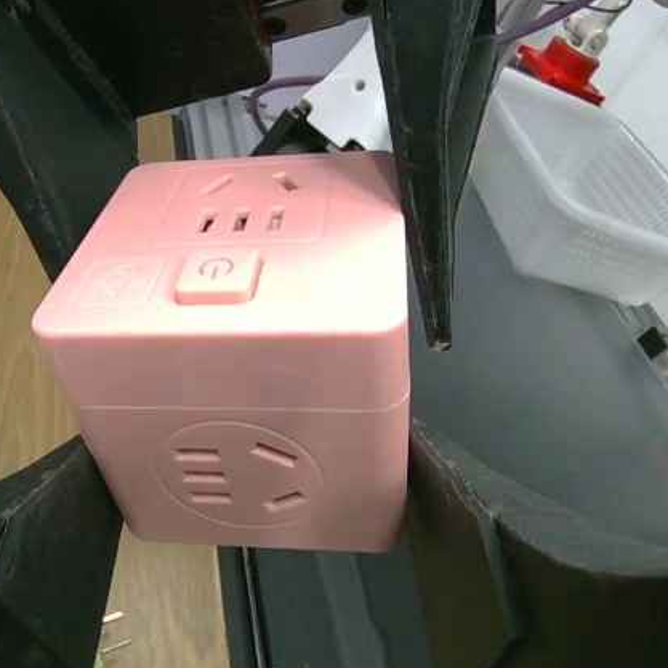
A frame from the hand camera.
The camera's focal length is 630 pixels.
Along the camera's viewing axis, the pink square plastic plug-in adapter seen at (218, 327) is 90 millimetres out.
The span of the pink square plastic plug-in adapter seen at (218, 327) along its longest direction is 77 millimetres.
The real width of the pink square plastic plug-in adapter seen at (218, 327) is roughly 55 millimetres.
